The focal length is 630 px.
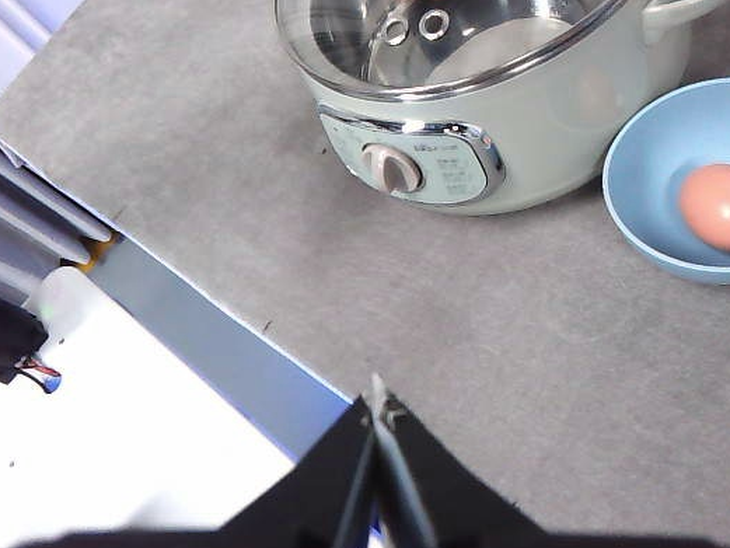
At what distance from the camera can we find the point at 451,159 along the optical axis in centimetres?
35.3

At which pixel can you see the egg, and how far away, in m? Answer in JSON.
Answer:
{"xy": [726, 206], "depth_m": 0.339}

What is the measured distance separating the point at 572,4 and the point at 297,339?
30.6 centimetres

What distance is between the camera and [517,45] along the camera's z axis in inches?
18.49

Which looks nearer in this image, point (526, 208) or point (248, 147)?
point (526, 208)

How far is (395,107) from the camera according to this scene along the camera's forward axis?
34.0 cm

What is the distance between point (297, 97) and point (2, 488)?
39.8cm

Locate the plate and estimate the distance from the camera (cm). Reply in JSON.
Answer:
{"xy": [649, 191], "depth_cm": 37.6}

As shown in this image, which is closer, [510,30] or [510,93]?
[510,93]

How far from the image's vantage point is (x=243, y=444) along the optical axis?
433 millimetres

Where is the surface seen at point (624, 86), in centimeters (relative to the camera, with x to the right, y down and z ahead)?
(14.0, -10.1, 34.2)

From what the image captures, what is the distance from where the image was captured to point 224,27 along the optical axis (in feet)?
2.133

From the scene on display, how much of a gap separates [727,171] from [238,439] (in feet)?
1.136

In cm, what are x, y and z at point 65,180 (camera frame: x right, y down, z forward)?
(-29.7, -9.3, 63.9)

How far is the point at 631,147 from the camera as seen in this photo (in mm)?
362

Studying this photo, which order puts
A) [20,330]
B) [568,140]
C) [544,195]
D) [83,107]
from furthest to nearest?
1. [83,107]
2. [20,330]
3. [544,195]
4. [568,140]

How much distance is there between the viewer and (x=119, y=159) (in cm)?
62.0

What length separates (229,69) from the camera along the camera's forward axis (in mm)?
616

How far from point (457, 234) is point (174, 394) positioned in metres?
0.240
